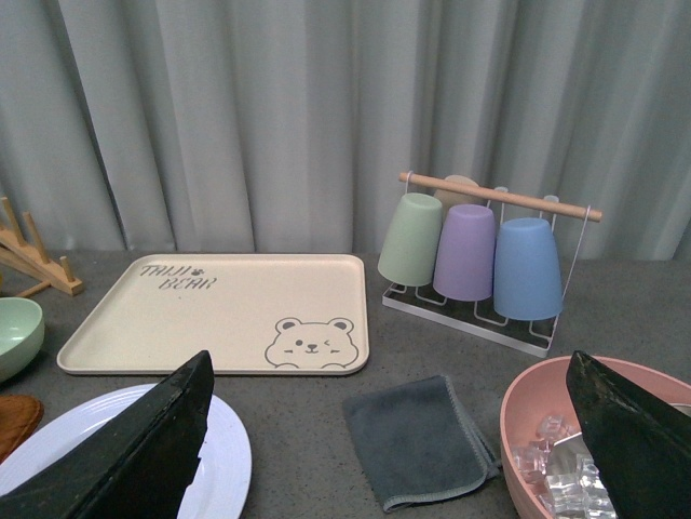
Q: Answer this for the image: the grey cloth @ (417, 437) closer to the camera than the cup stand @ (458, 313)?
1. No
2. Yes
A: 2
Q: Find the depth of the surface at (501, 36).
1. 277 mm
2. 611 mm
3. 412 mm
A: 2
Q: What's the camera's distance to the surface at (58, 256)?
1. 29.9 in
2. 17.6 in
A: 1
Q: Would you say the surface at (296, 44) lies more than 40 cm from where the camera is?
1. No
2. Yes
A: 2
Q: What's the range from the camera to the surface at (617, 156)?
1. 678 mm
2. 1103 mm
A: 1
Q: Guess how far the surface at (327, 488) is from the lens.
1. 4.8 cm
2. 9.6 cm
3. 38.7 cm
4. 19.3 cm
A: 3
